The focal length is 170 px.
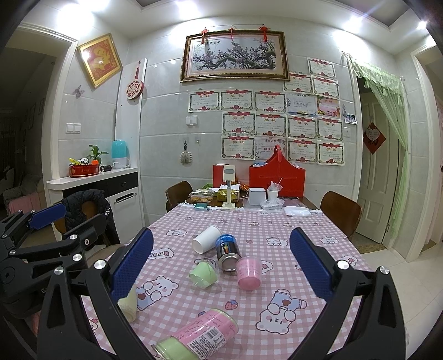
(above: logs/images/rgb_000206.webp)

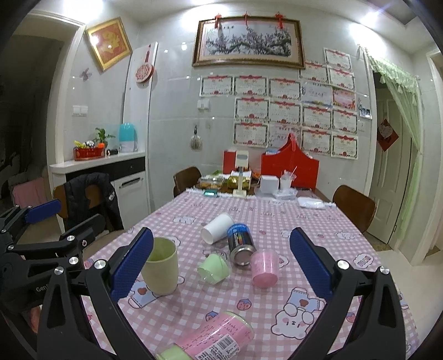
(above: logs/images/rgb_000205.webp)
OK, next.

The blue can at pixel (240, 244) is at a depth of 375 mm.
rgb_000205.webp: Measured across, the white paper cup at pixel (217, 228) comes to 62 mm.
